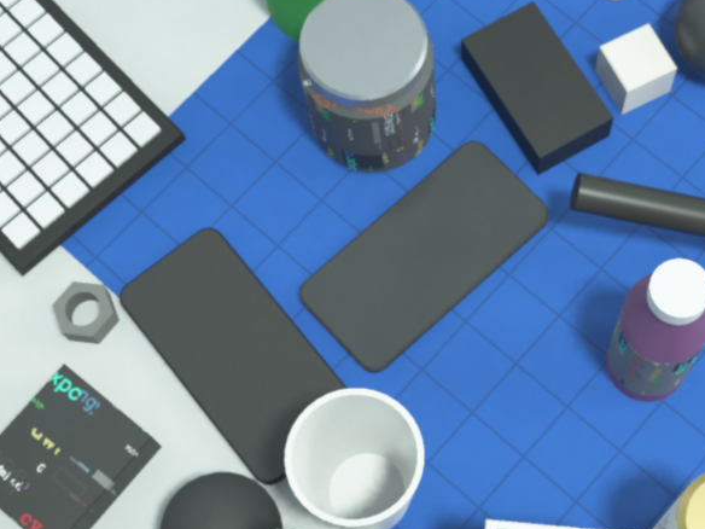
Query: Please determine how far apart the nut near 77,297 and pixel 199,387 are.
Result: I get 9.3 cm.
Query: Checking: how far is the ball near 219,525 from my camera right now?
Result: About 75.0 cm.
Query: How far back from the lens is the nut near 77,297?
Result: It's about 85.7 cm away.
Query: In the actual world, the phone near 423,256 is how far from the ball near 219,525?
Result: approx 20.6 cm
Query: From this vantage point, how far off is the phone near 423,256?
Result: Looks like 85.0 cm.
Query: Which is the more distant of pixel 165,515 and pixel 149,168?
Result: It's pixel 149,168.
